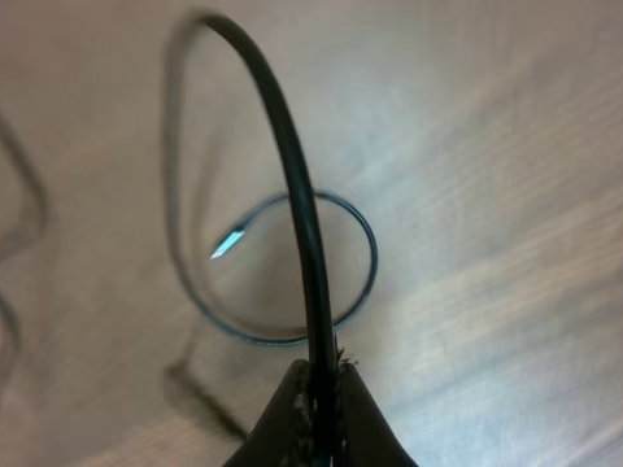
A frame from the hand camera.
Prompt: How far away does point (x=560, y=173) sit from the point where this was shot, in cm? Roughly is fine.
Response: 31 cm.

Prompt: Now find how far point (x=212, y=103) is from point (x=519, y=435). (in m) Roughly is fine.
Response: 0.36 m.

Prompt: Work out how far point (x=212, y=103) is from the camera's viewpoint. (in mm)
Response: 328 mm.

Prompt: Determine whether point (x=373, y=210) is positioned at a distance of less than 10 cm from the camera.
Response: No.

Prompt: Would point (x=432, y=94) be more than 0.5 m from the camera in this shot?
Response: No.

